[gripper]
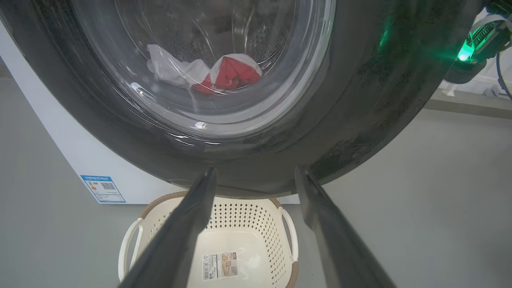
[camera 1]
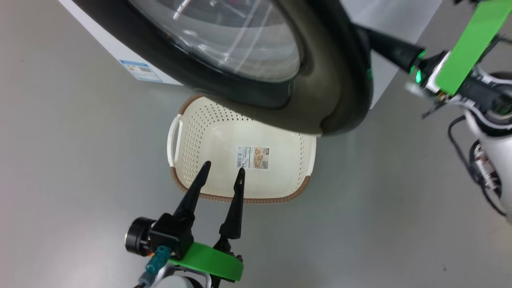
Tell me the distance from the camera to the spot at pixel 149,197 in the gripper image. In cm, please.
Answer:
50.8
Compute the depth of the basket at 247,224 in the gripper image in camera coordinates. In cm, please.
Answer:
50.5
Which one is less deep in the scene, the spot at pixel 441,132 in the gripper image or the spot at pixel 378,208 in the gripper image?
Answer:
spot at pixel 378,208 in the gripper image
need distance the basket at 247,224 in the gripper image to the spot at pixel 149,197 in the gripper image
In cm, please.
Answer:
26.2
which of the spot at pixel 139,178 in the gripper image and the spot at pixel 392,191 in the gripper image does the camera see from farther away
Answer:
spot at pixel 392,191 in the gripper image
